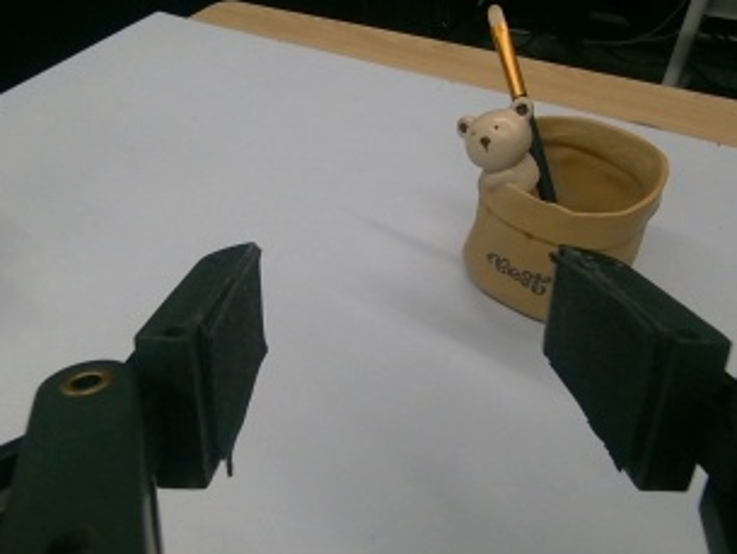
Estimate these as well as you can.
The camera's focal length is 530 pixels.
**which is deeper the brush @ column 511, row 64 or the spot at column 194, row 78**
spot at column 194, row 78

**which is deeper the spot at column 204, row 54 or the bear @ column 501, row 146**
spot at column 204, row 54

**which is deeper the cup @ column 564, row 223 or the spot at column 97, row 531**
cup @ column 564, row 223

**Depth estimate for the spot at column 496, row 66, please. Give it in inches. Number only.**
19.3

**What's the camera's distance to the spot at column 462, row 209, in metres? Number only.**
0.335

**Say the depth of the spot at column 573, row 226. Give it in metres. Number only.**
0.215

